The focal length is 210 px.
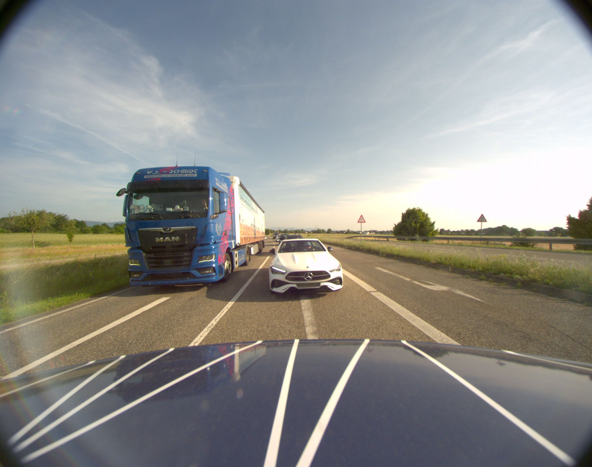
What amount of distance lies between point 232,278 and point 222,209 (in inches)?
135

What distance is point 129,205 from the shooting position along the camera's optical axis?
569 centimetres

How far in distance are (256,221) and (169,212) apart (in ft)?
25.9

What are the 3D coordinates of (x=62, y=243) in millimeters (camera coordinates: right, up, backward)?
(-40379, -1304, -35754)

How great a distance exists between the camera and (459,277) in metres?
6.95

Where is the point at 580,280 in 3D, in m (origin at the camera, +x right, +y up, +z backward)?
(6.71, -1.06, -4.93)

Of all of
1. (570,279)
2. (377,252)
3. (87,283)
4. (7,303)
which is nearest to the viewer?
(570,279)

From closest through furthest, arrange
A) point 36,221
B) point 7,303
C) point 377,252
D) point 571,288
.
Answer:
point 571,288 → point 7,303 → point 377,252 → point 36,221

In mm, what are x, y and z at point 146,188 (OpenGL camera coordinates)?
(-4128, 1306, -5712)

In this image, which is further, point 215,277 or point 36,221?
point 36,221

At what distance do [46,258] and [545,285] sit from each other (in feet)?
104

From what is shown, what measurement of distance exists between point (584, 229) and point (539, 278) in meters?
22.0

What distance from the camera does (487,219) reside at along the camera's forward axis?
18115 mm

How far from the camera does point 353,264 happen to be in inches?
423

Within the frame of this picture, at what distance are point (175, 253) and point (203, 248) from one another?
74 centimetres

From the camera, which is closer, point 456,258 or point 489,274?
point 489,274

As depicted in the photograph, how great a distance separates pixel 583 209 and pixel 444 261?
71.9 feet

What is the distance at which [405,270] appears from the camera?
28.3 feet

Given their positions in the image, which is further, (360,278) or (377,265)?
(377,265)

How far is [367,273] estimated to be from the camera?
829 cm

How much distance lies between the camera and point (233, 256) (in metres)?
7.87

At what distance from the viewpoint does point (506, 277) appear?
5.94 metres

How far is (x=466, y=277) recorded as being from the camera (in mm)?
6709
